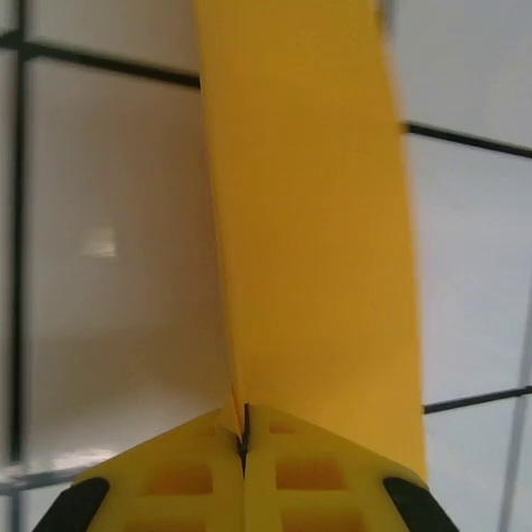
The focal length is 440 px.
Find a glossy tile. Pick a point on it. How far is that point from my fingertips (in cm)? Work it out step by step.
Where the fingertips would meet: at (243, 432), depth ≈ 9.3 cm
Glossy tile: at (479, 198), depth ≈ 16.3 cm
Forward = object depth - fingertip depth = 16.3 - 9.3 = 7.0 cm
Right of the fingertips ≈ 9.0 cm
Down from the fingertips ≈ -6.1 cm
Total distance = √(forward² + right² + down²) = √(7.0² + 9.0² + (-6.1)²) = 12.9 cm
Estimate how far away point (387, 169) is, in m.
0.14
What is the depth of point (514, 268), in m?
0.18
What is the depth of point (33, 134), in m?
0.10
